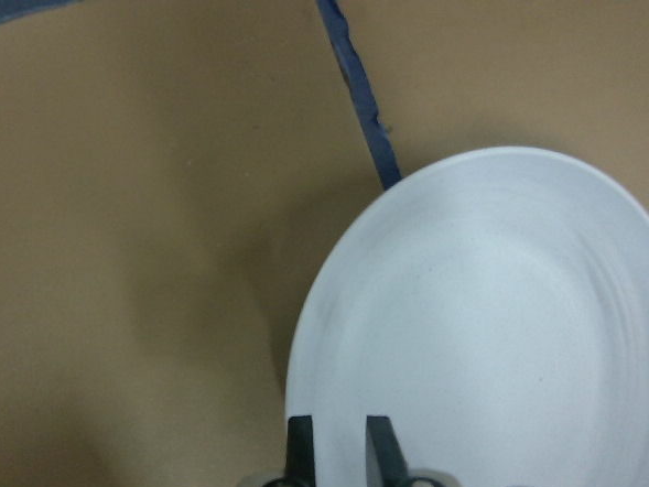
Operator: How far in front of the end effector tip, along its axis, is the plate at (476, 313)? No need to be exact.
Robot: Around 8 centimeters forward.
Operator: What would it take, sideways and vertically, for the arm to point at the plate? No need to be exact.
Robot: Just 7 centimeters right and 3 centimeters up.
